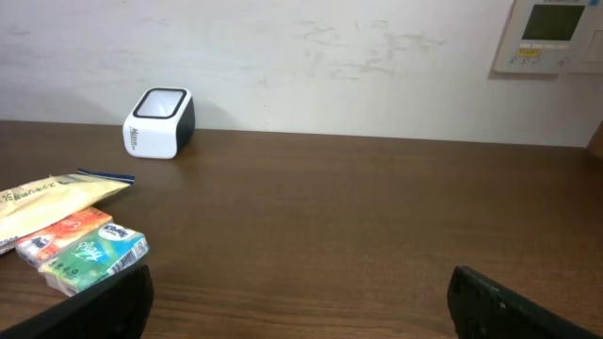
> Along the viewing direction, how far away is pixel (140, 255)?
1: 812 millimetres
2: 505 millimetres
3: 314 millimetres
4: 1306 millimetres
3
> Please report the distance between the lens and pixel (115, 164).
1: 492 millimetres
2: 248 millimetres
1
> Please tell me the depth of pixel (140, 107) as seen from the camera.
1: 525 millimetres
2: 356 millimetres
1
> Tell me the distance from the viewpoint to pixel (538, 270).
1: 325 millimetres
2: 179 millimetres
1
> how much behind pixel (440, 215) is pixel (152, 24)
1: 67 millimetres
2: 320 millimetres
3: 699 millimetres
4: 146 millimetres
4
